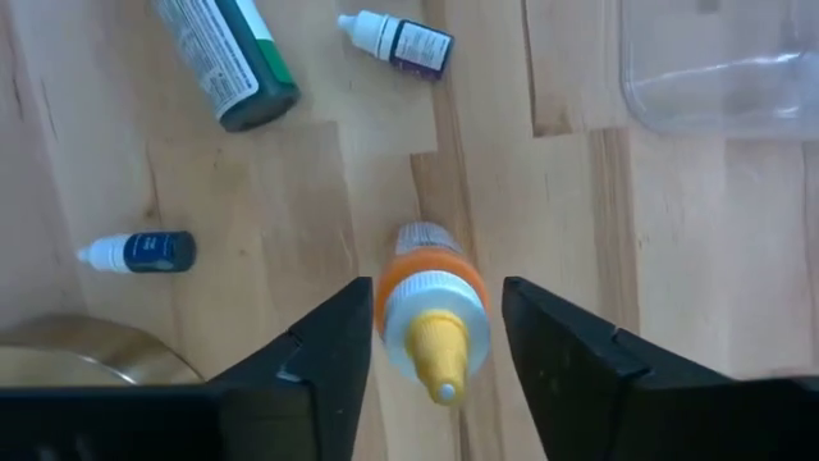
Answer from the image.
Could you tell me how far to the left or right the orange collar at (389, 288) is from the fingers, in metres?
Something like 0.015 m left.

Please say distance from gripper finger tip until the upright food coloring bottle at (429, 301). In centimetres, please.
I'd put it at 1.5 cm.

